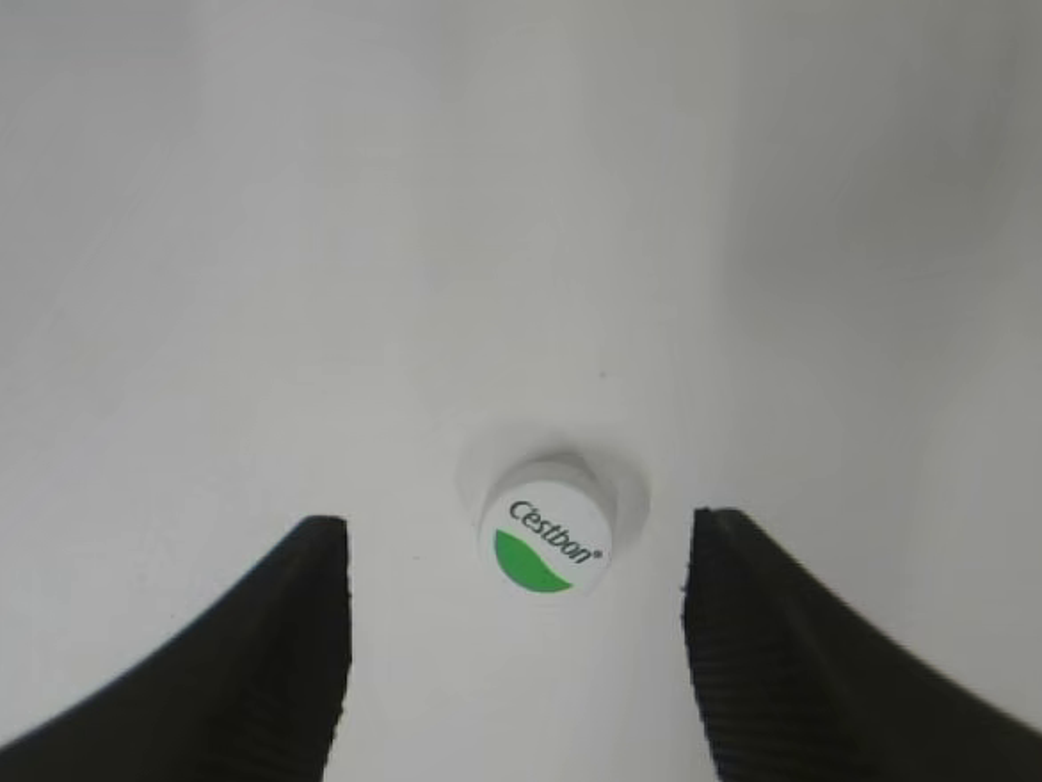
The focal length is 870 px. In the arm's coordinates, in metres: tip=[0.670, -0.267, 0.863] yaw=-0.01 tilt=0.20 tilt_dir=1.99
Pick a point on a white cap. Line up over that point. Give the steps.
White cap: at (548, 516)
Spot straight below the gripper: (547, 409)
Error right in the image ≈ 0.001 m
Error up in the image ≈ -0.021 m
Image right, in the arm's axes = (cos(yaw), sin(yaw)) = (cos(-0.01), sin(-0.01)) = (1.000, -0.010)
Image up, in the arm's axes = (-sin(yaw), cos(yaw)) = (0.010, 1.000)
Move = error right × image right + error up × image up = 0.001 × (1.000, -0.010) + (-0.021) × (0.010, 1.000) = (0.001, -0.021) m
New position = tip + move = (0.670, -0.267) + (0.001, -0.021) = (0.671, -0.288) m
Distance to move = √(0.001² + (-0.021)²) = 0.021 m
Lined up before the move (within 0.02 m)? 0.021 ≥ 0.02, so no
